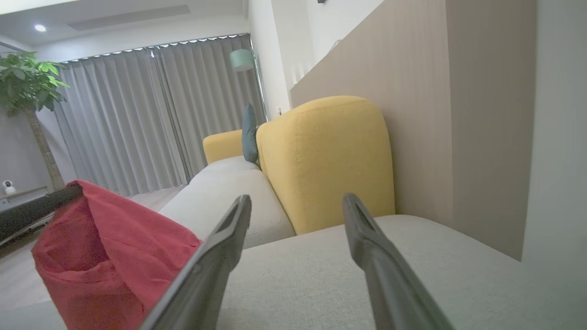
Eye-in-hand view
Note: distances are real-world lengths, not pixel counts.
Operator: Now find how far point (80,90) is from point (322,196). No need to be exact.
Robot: 14 ft.
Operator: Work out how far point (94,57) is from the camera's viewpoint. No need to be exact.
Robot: 10 ft.
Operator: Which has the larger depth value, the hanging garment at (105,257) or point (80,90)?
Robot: Point (80,90).
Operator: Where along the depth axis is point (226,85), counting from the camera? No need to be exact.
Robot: 12 ft.
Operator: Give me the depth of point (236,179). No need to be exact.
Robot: 4 ft.
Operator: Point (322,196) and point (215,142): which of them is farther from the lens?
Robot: Point (215,142).
